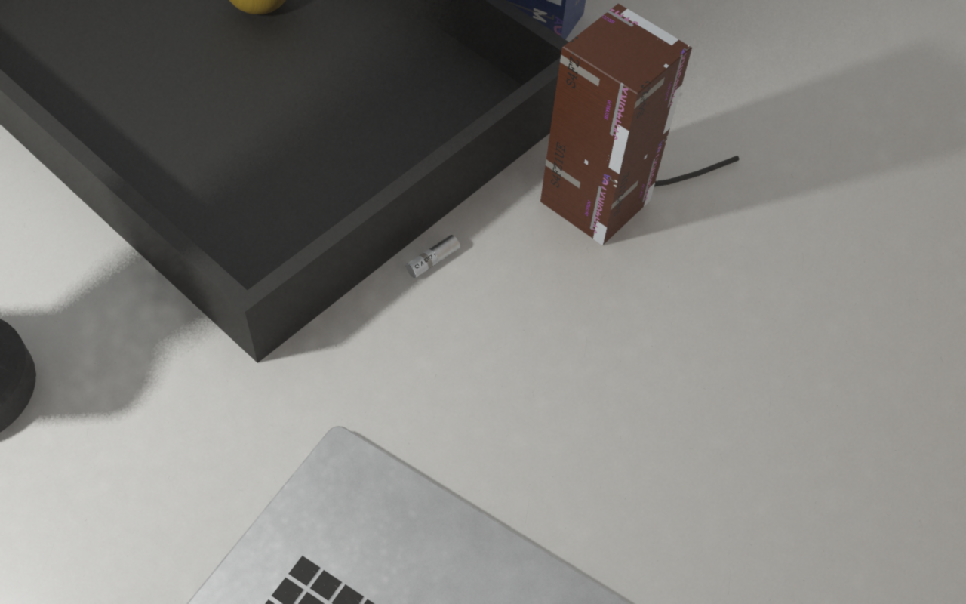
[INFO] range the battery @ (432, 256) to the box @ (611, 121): 7.6 inches
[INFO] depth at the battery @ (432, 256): 36.1 inches
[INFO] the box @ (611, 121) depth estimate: 32.8 inches
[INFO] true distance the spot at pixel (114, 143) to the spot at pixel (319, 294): 10.7 inches
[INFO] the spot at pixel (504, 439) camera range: 33.0 inches
